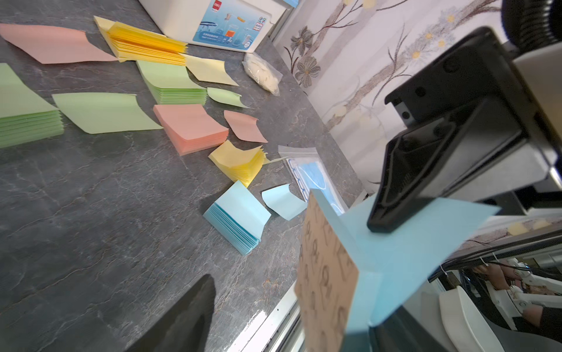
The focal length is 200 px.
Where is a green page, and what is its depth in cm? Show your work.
Position in the image: (102, 113)
Opposite edges: (107, 92), (108, 132)
Span in pixels = √((108 - 107)² + (132 - 92)²) = 40 px
Actual span ≈ 4.8 cm
Depth = focal length × actual span / span in pixels = 200 × 4.8 / 40 = 24.0 cm
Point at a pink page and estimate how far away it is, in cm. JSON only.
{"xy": [243, 123], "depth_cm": 39.9}
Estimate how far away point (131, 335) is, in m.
0.167
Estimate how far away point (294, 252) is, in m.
0.336
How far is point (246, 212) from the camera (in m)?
0.288
